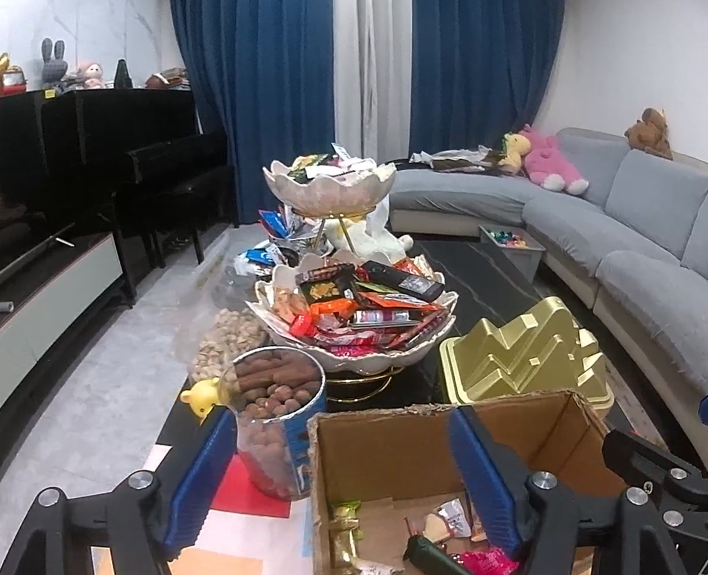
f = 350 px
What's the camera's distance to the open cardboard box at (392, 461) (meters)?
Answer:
0.27
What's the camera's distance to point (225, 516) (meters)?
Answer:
0.29
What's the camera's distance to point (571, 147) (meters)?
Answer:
2.04
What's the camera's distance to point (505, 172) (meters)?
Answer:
2.10
